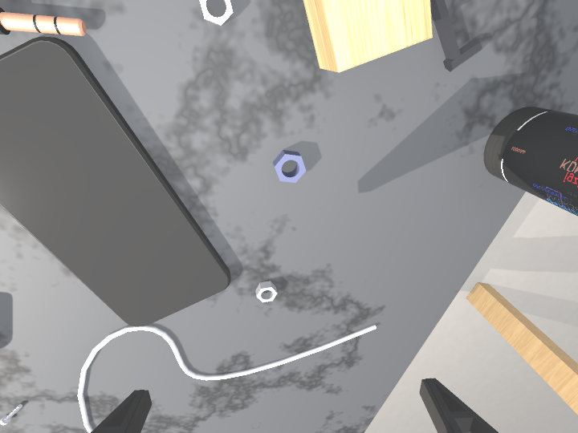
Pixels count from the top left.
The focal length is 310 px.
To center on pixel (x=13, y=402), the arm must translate left.
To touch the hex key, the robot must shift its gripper 8.6 cm to the right, 13.6 cm up and 9.0 cm forward.
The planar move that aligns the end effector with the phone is 9.7 cm to the left and 6.4 cm up.
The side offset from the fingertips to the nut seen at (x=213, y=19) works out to 3.0 cm to the left.
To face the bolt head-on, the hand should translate 20.6 cm to the left and 11.5 cm down.
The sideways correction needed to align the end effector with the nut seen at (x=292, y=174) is 0.6 cm to the right.
